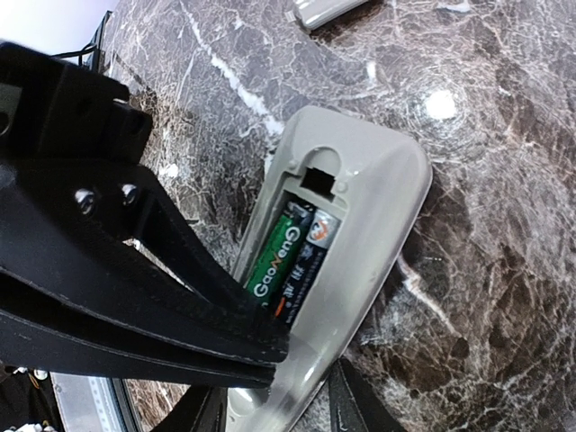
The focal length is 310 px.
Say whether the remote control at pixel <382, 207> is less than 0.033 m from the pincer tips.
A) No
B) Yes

A

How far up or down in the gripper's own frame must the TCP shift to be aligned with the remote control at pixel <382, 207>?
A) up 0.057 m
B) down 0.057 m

A

